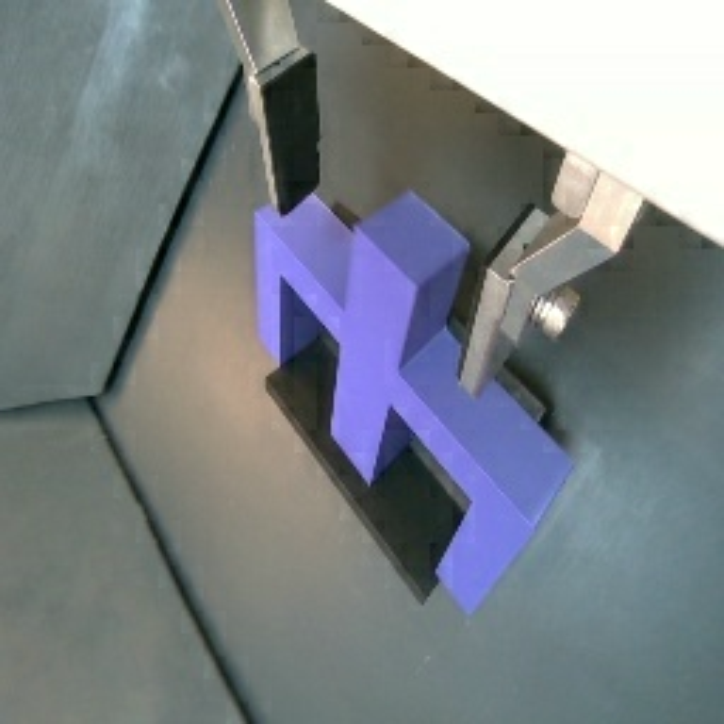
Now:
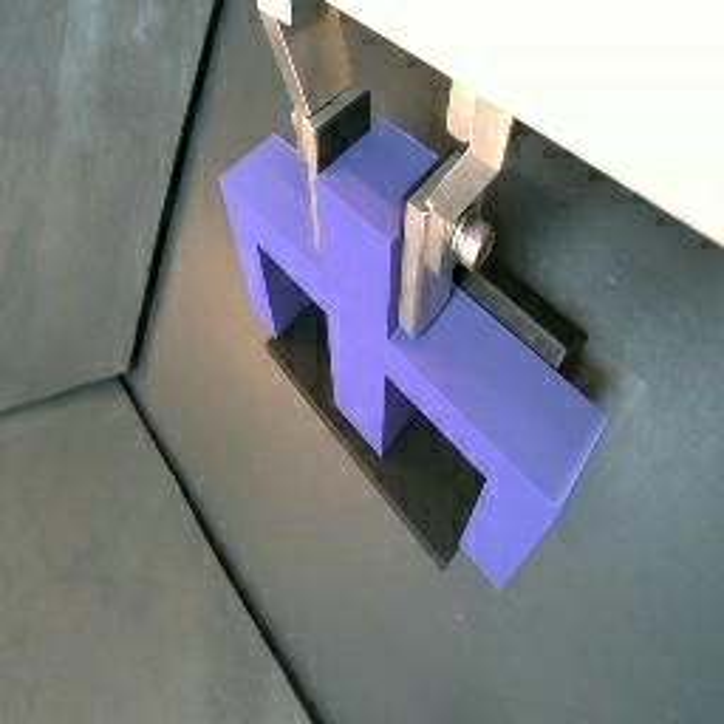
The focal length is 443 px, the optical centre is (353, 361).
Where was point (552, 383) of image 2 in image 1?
[533, 430]
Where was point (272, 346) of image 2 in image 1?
[270, 380]
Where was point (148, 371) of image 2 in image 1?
[122, 396]
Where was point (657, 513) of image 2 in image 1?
[607, 563]
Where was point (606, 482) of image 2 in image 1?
[565, 534]
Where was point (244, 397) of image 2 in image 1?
[226, 432]
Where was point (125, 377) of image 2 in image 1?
[96, 400]
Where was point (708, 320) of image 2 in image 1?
[649, 404]
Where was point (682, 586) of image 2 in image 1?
[626, 629]
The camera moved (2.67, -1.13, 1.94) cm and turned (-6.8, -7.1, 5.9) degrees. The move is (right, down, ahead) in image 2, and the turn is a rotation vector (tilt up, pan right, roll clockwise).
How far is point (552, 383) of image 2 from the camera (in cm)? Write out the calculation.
Match in image 1: (533, 430)
Lens distortion: small, but non-square pixels can throw off triangulation
Depth by eye ≈ 13.7 cm
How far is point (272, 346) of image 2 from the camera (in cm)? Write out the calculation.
Match in image 1: (270, 380)
Lens distortion: small
Without the rotation = (270, 380) rotated by (6.8, 7.1, -5.9) degrees = (325, 333)
Shift in x = 325 − 272 = 53 px
Pixels from centre = 325 − 353 = -28 px
Depth = (focal length × move right − pixels from centre × move ahead) / shift = (443 × 2.67 − (-28) × 1.94) / 53 = (1182.81 − (-54.32)) / 53 = 1237.13 / 53 = 23.3 cm
